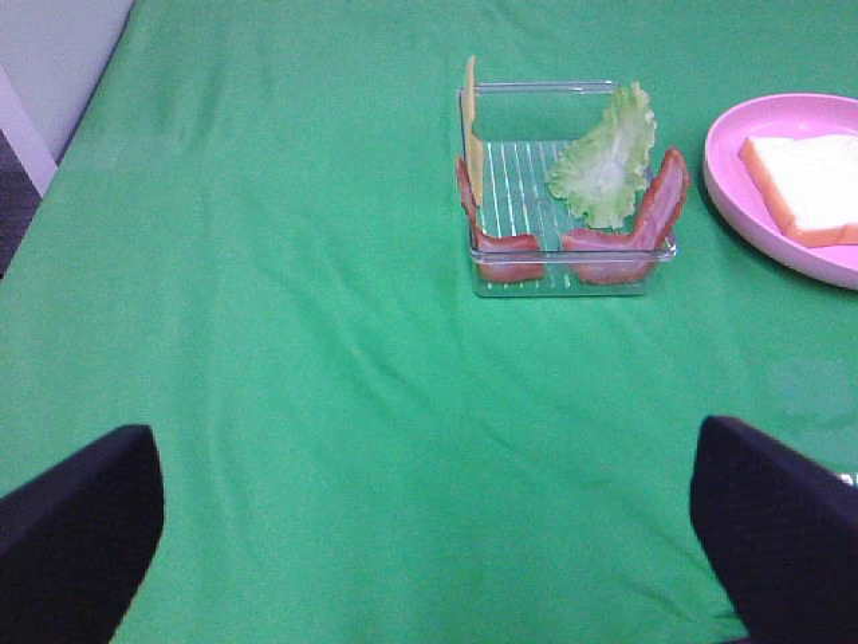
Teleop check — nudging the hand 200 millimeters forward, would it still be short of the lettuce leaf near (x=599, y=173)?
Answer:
yes
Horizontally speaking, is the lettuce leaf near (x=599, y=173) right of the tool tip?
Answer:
yes
